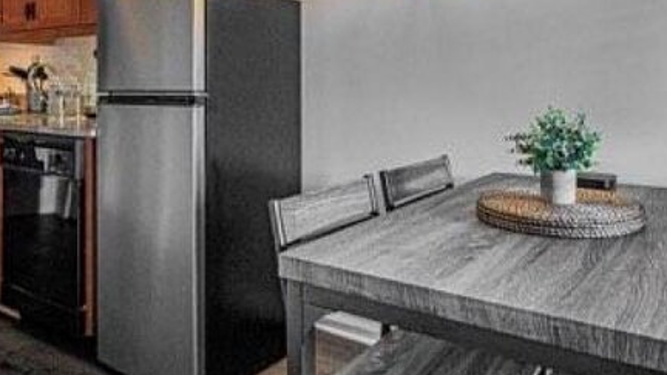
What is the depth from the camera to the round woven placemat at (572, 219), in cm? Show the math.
Opposite edges: (476, 213), (645, 213)
Real size parallel to the image plane ≈ 37.6 cm
Size in the image = 645 − 476 = 169 px
Focal length ≈ 620 px
Distance from the camera = focal length × real size / size in the image = 620 × 37.6 / 169 = 137.9 cm
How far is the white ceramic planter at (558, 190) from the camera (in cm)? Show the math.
Opposite edges: (539, 187), (577, 187)
Real size parallel to the image plane ≈ 9.1 cm
Size in the image = 577 − 539 = 38 px
Distance from the camera = focal length × real size / size in the image = 620 × 9.1 / 38 = 148.5 cm
